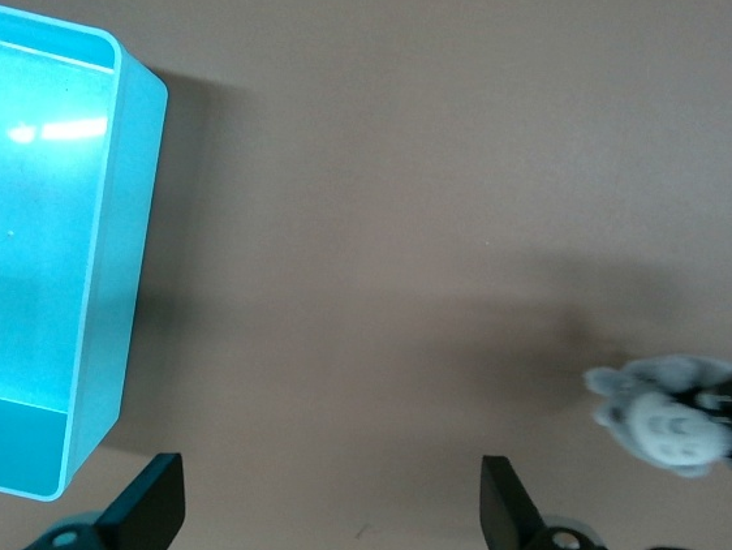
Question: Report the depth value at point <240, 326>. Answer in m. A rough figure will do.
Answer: approximately 0.43 m

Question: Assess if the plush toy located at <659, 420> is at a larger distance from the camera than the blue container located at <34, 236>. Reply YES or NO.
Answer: NO

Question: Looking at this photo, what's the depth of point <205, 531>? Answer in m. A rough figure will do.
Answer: approximately 0.47 m

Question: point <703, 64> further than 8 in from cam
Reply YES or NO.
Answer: YES

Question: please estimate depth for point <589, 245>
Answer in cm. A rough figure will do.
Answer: approximately 42 cm

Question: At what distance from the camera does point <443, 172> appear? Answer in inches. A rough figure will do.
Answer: approximately 16 in

